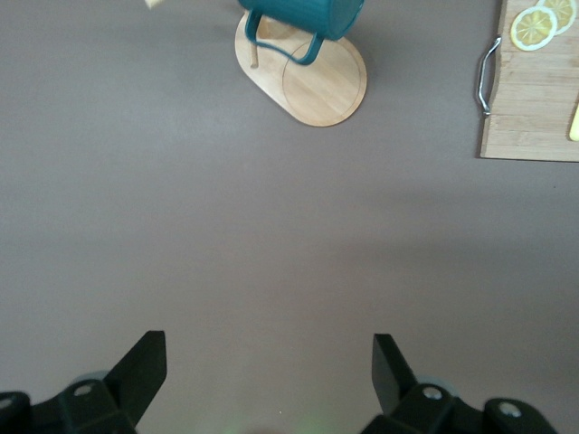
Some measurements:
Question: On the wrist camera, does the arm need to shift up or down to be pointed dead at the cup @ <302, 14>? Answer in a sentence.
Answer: It has to go up to point at the cup @ <302, 14>.

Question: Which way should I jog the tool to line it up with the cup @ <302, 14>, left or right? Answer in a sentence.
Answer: I'd say right.

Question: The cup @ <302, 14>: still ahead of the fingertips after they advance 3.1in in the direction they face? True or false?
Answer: True.

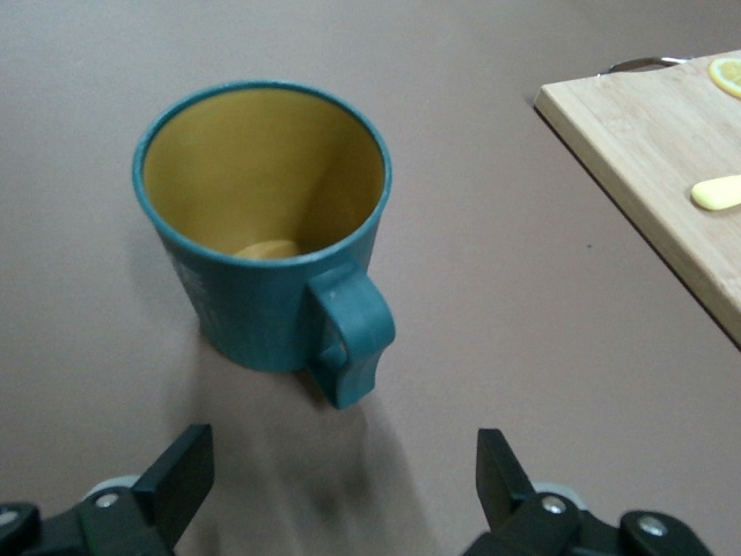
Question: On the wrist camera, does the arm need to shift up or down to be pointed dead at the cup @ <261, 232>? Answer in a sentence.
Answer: It has to go up to point at the cup @ <261, 232>.

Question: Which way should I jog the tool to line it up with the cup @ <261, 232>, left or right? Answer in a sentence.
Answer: I'd say left.

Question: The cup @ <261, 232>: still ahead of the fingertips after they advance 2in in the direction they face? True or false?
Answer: True.

